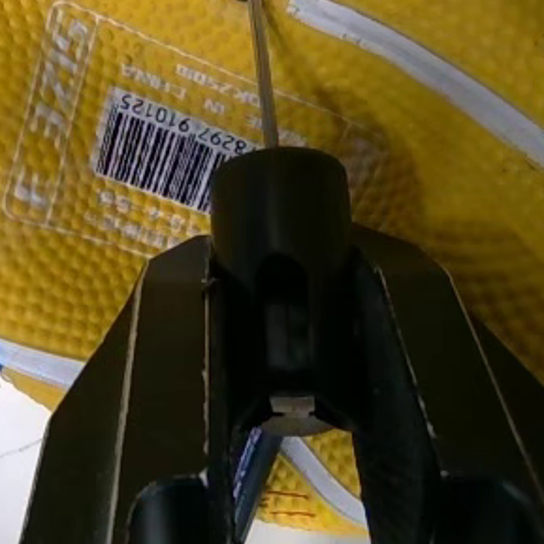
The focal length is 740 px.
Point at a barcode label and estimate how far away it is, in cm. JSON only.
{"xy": [157, 149], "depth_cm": 10.8}
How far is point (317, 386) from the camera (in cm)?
7.9
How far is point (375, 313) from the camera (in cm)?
7.9
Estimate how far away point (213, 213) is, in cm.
9.2
